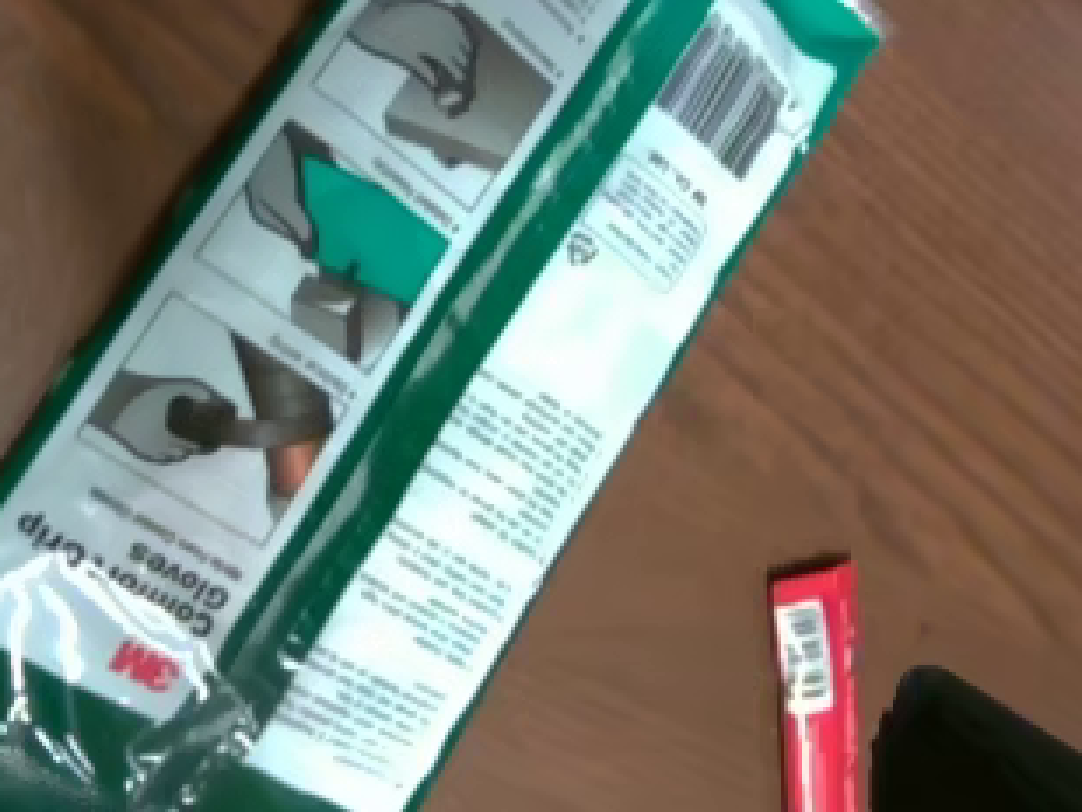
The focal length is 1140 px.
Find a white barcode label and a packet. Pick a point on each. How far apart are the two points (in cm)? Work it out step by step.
White barcode label: pixel (803, 621), depth ≈ 34.1 cm
Packet: pixel (243, 565), depth ≈ 26.6 cm
Difference in the image plane ≈ 15.9 cm
Depth difference = 34.1 - 26.6 = 7.5 cm
Straight-line distance = sqrt(difference in the image plane^2 + depth difference^2) = sqrt(15.9^2 + 7.5^2) = 17.6 cm
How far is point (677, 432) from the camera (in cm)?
32.6
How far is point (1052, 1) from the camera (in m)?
0.369
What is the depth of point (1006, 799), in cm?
7.5
